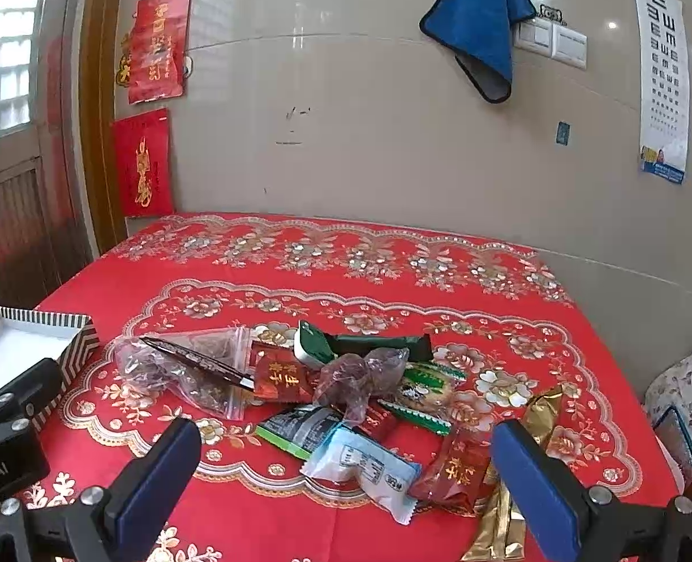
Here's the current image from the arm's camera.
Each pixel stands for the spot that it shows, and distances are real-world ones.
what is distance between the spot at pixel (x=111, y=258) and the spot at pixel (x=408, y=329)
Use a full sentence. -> The segment joining the spot at pixel (x=111, y=258) and the spot at pixel (x=408, y=329) has a length of 0.528 metres.
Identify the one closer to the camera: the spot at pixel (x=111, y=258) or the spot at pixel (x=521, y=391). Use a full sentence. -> Of the spot at pixel (x=111, y=258) and the spot at pixel (x=521, y=391), nearest the camera position is the spot at pixel (x=521, y=391).
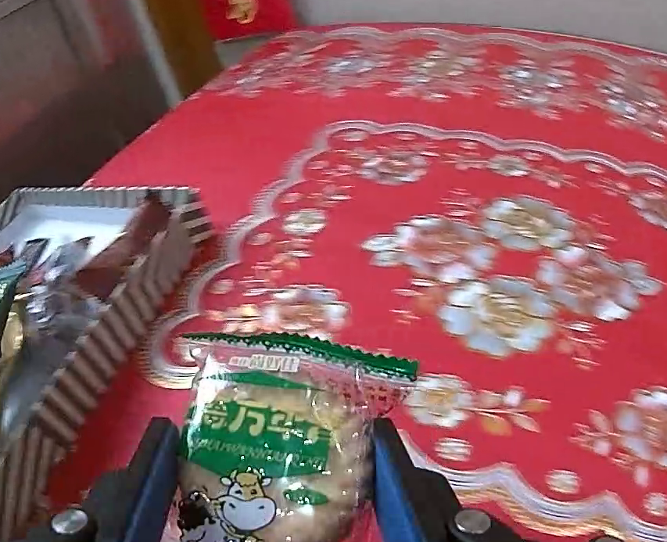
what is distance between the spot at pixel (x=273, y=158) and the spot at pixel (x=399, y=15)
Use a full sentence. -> The segment joining the spot at pixel (x=273, y=158) and the spot at pixel (x=399, y=15) has a length of 0.381 metres.
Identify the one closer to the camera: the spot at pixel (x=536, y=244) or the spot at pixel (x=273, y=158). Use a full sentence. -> Of the spot at pixel (x=536, y=244) and the spot at pixel (x=273, y=158), nearest the camera position is the spot at pixel (x=536, y=244).
